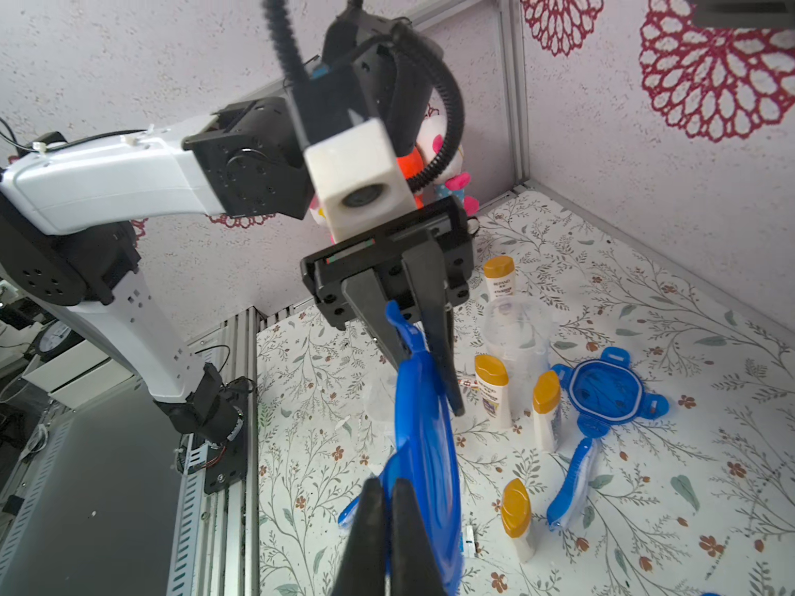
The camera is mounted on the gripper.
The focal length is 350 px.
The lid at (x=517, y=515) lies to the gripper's right.
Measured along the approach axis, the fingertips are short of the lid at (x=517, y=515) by 13 cm.
